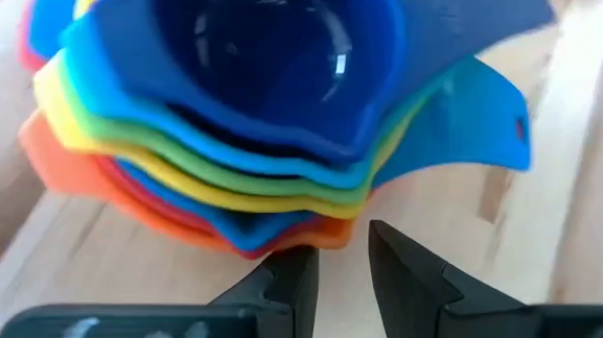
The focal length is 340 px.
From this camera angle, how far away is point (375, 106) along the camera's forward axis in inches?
2.66

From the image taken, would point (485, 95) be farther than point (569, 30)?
No

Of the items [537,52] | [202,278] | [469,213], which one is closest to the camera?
[202,278]

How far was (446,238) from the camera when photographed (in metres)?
0.157

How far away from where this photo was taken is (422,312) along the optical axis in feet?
0.209

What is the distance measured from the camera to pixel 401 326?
7.5cm

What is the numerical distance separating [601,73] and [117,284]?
0.947 feet

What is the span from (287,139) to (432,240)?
0.393 feet

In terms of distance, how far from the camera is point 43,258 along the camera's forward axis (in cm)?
11.4

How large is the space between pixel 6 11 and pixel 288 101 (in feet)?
0.380

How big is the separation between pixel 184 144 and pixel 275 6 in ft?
0.134

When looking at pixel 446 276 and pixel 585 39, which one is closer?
pixel 446 276

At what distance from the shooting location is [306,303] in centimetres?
6.9

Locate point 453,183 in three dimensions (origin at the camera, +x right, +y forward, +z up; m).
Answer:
(0.075, 0.163, -0.007)

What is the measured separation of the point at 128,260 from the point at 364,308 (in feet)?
0.308

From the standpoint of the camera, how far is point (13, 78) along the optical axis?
12.0 centimetres

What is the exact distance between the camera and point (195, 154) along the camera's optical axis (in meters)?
0.062

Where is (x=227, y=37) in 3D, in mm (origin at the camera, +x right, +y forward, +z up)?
(-17, 77, 30)

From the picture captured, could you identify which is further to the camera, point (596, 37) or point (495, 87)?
point (596, 37)

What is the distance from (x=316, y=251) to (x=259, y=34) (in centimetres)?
5.3

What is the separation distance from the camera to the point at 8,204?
0.374 ft

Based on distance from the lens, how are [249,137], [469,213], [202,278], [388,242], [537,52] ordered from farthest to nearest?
[537,52], [469,213], [202,278], [388,242], [249,137]

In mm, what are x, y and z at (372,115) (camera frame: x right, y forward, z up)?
(14, 67, 11)
